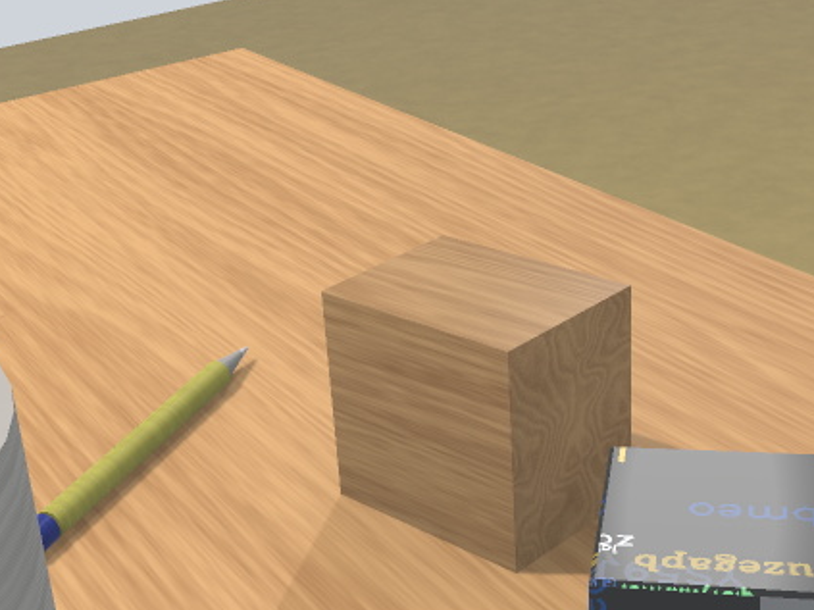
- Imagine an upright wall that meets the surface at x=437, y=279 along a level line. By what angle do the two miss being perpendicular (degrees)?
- About 0 degrees.
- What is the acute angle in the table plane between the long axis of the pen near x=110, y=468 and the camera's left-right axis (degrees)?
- About 68 degrees.
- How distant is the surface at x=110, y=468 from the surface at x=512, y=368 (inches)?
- About 4.5 in.
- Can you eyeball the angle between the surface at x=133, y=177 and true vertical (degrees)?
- About 90 degrees.
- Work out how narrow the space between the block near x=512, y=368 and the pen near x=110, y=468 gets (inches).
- About 2.1 in.
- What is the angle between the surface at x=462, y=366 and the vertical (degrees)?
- About 0 degrees.
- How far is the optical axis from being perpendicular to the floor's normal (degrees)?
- About 24 degrees.
